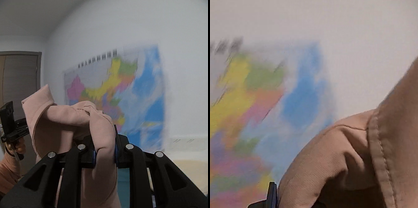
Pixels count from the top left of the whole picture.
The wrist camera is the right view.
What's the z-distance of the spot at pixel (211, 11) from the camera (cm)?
51.9 cm

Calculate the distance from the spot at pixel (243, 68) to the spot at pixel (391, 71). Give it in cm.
54.2 cm

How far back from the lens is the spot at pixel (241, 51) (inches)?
20.4 in

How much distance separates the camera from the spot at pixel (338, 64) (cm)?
62.5 cm

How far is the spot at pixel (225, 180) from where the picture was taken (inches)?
17.1 in

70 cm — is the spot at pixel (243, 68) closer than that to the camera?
Yes

